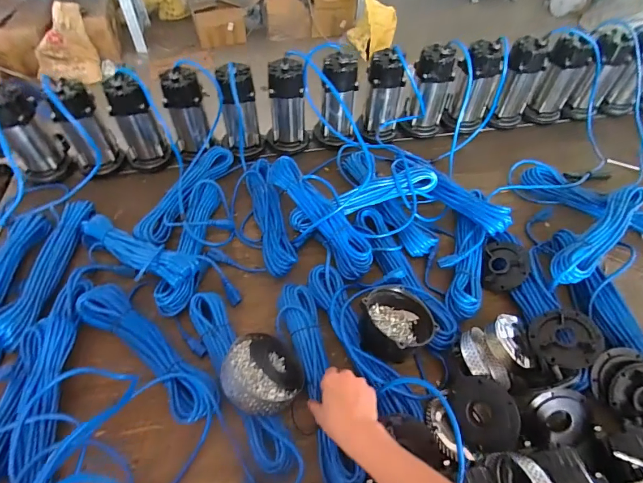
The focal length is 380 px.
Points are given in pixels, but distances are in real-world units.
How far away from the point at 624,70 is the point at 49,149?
5.404 ft

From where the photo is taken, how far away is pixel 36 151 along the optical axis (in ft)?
3.15

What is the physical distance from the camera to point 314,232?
34.08 inches

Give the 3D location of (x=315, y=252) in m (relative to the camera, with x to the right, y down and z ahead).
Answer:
(-0.015, 0.026, 0.874)

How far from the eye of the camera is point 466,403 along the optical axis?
2.022 ft

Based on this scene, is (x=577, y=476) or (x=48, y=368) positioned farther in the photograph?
(x=48, y=368)

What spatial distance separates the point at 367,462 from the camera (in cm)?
45.4

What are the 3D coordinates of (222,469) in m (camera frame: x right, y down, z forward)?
(-0.157, 0.359, 0.589)

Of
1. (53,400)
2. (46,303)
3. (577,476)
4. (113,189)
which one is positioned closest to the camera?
(577,476)

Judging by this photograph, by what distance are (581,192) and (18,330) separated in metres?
1.28

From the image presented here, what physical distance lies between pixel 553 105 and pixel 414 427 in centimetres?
107.5

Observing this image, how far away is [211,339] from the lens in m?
0.69

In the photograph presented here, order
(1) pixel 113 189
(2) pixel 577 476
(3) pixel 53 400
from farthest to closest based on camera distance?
(1) pixel 113 189 > (3) pixel 53 400 > (2) pixel 577 476

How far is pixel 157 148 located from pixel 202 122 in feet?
0.46

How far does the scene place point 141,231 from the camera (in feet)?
2.69

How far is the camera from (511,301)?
2.578 feet

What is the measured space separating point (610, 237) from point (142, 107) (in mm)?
1093

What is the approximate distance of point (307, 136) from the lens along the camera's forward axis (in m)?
1.11

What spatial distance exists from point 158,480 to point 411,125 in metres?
1.04

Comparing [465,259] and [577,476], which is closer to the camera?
[577,476]

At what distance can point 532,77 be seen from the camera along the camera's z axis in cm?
107.7

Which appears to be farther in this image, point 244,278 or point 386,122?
point 386,122

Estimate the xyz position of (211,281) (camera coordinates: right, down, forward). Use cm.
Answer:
(-23.9, 8.6, 80.6)
